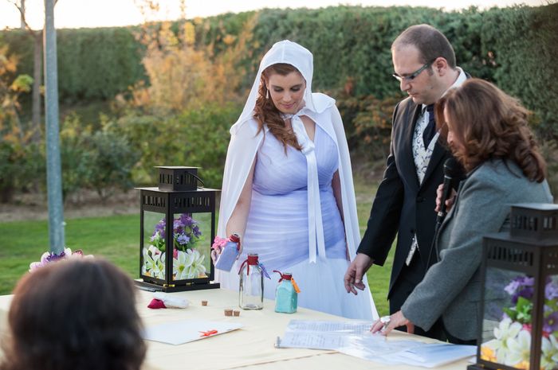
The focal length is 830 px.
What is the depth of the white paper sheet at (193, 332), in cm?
295.7
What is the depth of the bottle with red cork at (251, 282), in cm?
336.7
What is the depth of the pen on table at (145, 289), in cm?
376.5
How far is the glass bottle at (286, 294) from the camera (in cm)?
328.1
